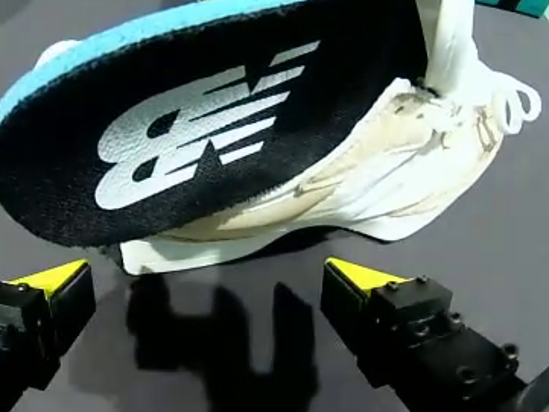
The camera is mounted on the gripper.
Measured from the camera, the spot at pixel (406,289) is 8.0 cm away.
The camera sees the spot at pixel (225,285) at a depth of 17.5 cm.
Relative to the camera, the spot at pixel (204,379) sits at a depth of 15.7 cm.
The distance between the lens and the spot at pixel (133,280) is 16.7 cm.
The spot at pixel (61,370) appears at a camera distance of 14.3 cm.
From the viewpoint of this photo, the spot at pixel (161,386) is 15.2 cm away.
